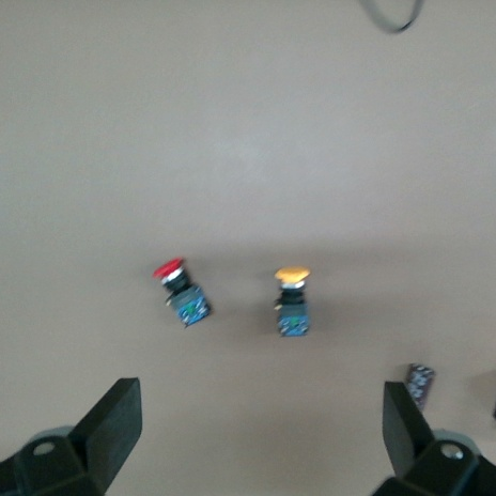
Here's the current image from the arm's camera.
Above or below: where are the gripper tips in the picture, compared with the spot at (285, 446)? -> above
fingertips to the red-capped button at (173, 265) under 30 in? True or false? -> true
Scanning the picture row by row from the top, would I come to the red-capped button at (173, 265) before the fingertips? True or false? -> true
